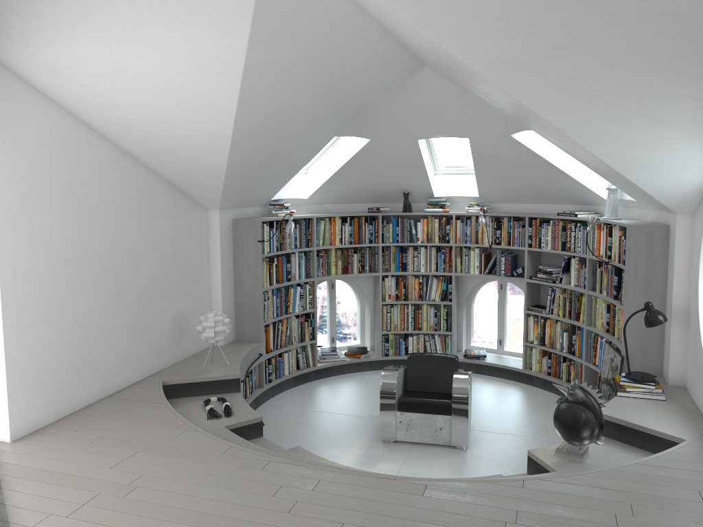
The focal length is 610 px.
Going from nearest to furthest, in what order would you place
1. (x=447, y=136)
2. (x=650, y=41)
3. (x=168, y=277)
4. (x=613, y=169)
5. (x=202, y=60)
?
(x=650, y=41), (x=202, y=60), (x=613, y=169), (x=168, y=277), (x=447, y=136)

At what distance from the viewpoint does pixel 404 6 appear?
3008mm

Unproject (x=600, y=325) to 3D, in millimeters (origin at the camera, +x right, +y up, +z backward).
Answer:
(2592, -837, -6338)

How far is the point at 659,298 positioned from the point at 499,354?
2878 millimetres

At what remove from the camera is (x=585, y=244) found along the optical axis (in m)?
6.51

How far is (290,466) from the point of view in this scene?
149 inches

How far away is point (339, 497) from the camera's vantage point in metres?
3.41

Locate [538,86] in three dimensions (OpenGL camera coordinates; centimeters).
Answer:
(109, 92, -354)

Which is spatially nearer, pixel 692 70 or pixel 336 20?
pixel 692 70

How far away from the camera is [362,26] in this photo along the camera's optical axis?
13.6ft

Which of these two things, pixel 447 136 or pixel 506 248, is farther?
pixel 506 248

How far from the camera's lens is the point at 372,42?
14.8 feet

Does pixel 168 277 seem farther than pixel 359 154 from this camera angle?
No

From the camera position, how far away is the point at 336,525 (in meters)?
3.13

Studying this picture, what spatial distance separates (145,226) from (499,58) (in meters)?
3.54

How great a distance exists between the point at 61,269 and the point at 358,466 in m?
2.91

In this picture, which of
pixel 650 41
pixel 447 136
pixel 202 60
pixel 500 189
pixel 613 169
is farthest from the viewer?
pixel 500 189

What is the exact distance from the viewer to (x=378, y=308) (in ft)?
26.0

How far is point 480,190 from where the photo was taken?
300 inches

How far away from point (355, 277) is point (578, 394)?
167 inches

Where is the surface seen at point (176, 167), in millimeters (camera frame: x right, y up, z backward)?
(-1566, 692, -5432)

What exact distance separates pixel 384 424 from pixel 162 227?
2.79 metres

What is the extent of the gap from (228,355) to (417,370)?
75.7 inches
